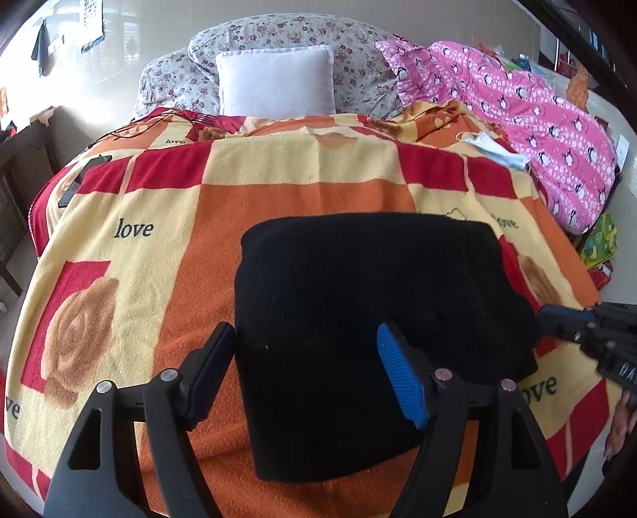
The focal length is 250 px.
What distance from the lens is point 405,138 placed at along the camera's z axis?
0.584 m

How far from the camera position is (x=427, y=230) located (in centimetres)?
14.8

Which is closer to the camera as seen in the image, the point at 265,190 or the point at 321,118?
the point at 265,190

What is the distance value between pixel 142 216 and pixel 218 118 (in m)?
0.530

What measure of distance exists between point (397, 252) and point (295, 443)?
115mm

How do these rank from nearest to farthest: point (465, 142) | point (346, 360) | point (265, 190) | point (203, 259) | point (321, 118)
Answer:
point (346, 360)
point (203, 259)
point (265, 190)
point (465, 142)
point (321, 118)

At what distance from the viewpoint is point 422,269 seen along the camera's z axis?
134mm

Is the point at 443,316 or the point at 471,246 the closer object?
the point at 443,316

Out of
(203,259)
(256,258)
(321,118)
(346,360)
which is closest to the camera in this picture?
(346,360)

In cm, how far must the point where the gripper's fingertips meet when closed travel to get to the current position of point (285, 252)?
4.1

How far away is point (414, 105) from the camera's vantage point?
59.2cm

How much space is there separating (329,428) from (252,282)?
0.082m

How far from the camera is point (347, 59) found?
2.209 ft

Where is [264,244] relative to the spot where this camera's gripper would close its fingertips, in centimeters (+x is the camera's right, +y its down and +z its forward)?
(-2.4, -4.4, 1.1)

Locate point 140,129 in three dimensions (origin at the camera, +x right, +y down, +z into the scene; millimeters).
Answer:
(-501, -397, 540)

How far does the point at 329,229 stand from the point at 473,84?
1.157 metres

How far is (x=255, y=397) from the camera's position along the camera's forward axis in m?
0.096

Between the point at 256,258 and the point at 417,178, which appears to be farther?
the point at 417,178

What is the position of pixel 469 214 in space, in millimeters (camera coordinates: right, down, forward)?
(216, -61, 267)

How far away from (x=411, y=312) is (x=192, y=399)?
0.365 ft

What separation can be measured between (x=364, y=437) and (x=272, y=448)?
0.041 metres

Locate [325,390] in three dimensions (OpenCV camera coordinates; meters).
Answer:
(0.009, 0.058, 0.099)

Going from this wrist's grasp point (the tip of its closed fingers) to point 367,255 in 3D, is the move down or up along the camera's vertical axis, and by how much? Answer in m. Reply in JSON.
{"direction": "up", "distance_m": 0.037}

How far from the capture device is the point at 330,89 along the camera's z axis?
25.77 inches

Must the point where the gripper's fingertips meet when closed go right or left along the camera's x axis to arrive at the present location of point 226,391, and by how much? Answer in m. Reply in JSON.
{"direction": "left", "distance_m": 0.048}

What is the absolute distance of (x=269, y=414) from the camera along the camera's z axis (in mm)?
92

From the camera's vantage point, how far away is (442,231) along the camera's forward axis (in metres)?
0.149
